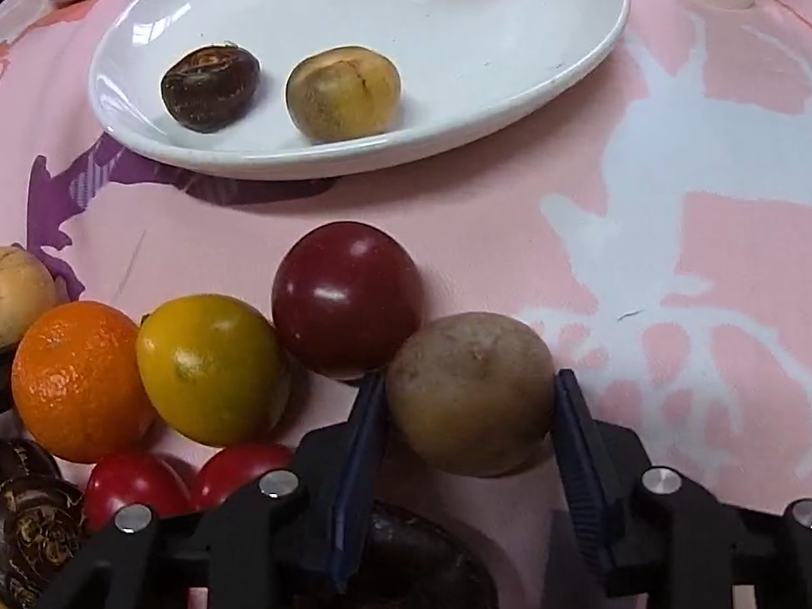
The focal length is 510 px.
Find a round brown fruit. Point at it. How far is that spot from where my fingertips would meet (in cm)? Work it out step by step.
Where the fingertips would meet: at (476, 397), depth ≈ 12.9 cm
Round brown fruit: at (471, 380), depth ≈ 10.6 cm
Ahead = object depth - fingertip depth = 10.6 - 12.9 = -2.3 cm
Right of the fingertips ≈ -0.1 cm
Down from the fingertips ≈ -1.0 cm
Total distance = sqrt(ahead^2 + right^2 + down^2) = sqrt((-2.3)^2 + (-0.1)^2 + (-1.0)^2) = 2.5 cm
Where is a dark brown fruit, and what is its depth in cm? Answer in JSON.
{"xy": [208, 90], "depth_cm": 17.0}
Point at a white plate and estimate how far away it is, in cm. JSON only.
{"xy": [480, 52], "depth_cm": 21.0}
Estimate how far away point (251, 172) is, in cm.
14.3
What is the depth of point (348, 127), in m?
0.16
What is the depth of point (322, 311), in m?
0.12
